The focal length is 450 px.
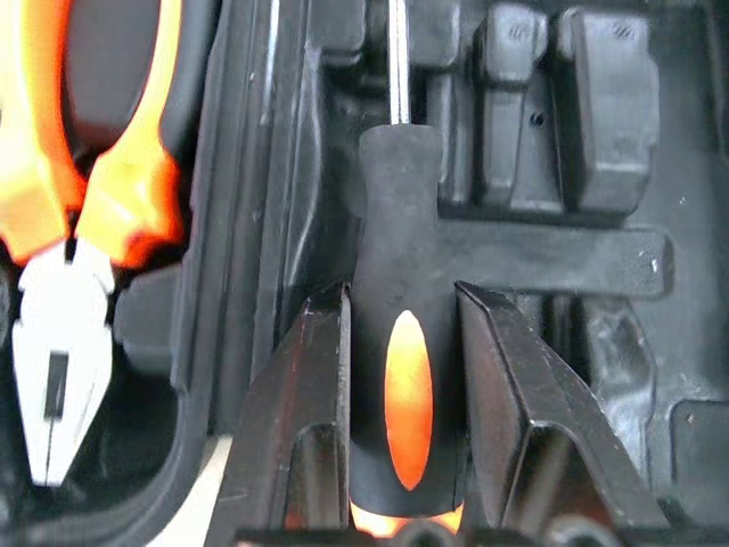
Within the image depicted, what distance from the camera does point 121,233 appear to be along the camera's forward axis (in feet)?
0.31

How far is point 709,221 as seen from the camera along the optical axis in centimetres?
11.0

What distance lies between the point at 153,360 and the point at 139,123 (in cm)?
5.1

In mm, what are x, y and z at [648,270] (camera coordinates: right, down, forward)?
(67, -1, 106)

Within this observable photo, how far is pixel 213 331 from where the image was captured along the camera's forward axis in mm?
90

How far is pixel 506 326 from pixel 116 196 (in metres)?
0.08

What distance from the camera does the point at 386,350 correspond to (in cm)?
8.1

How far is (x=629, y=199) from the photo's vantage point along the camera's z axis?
10.2 cm

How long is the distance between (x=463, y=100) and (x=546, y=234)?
0.124ft

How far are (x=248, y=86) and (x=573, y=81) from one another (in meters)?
0.07

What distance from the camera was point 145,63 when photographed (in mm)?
100

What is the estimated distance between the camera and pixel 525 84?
104 mm

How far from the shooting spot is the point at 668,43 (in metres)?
0.12

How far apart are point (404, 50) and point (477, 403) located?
0.08 m

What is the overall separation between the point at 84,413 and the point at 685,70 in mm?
164

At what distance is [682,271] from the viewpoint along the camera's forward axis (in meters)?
0.11

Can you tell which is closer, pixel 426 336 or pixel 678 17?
pixel 426 336

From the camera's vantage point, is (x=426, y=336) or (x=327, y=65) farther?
(x=327, y=65)

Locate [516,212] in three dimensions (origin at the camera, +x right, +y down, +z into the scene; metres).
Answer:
(0.036, -0.015, 0.106)

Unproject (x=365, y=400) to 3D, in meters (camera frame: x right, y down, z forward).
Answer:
(0.000, 0.022, 0.081)
